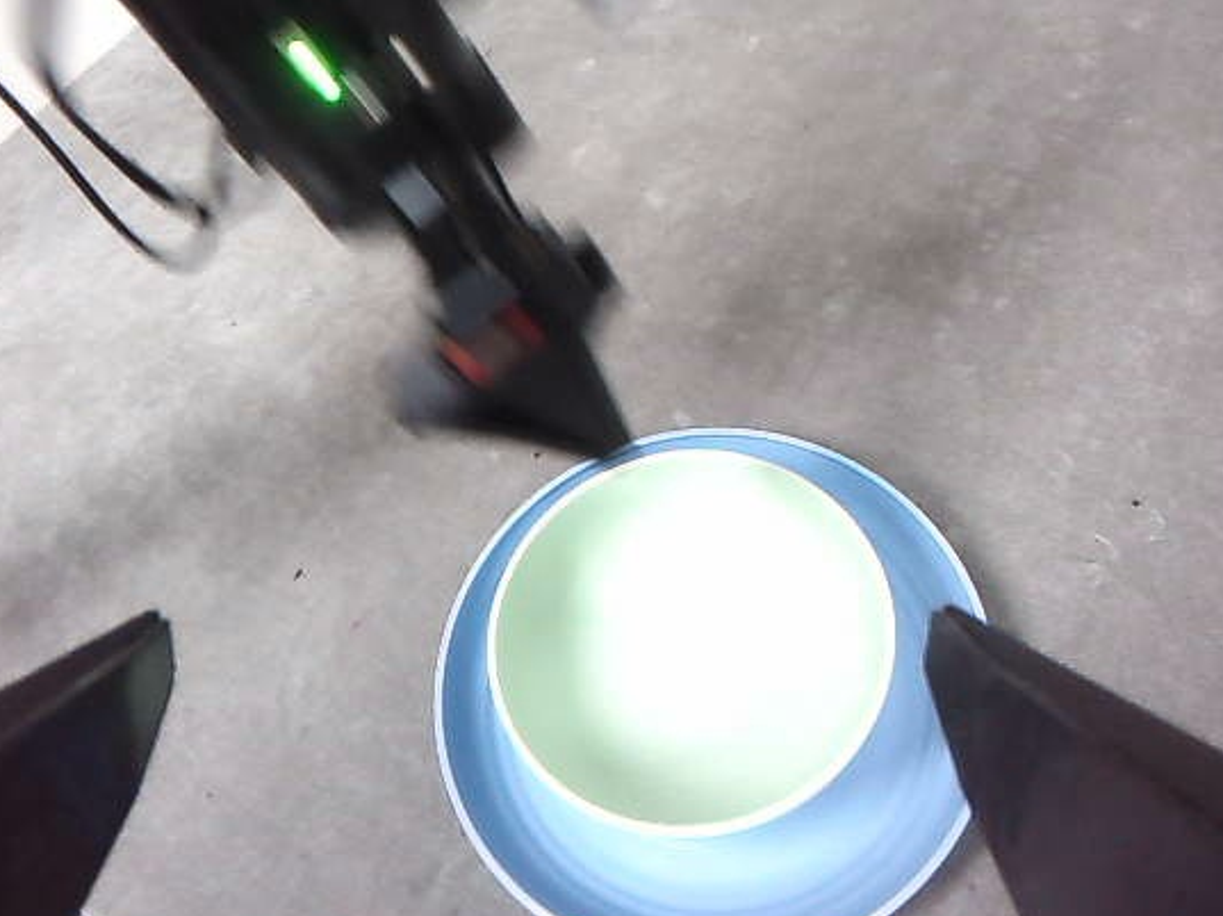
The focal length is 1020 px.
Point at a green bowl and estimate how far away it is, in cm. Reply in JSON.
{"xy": [695, 614], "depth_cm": 39.7}
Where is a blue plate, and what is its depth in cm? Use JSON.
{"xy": [816, 876], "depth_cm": 34.0}
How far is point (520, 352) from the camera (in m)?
0.294
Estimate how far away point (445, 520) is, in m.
0.465
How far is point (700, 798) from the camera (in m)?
0.355
